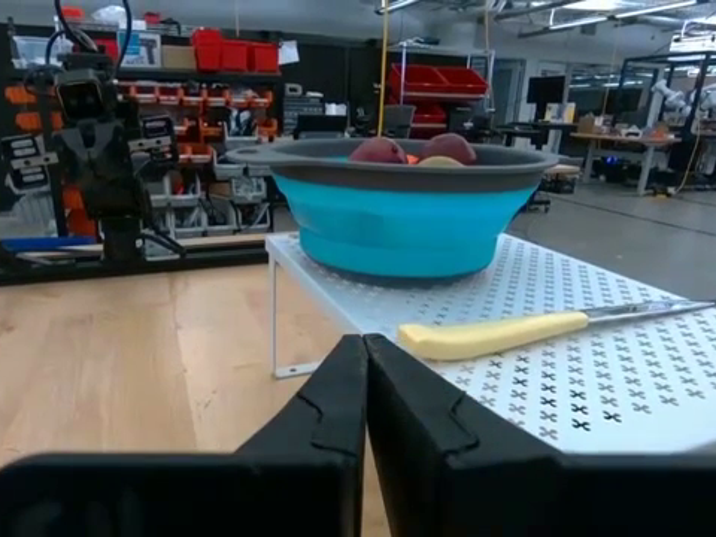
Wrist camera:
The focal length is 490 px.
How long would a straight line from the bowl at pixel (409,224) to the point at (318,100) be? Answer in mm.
Approximately 3847 mm.

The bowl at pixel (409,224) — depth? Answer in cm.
28.0 cm or so.

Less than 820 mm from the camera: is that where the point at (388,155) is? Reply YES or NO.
YES

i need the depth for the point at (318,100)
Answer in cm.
It's 387.3 cm away.

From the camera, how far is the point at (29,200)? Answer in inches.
It's roughly 96.3 in from the lens.

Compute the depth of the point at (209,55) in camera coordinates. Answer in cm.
Around 207.5 cm.

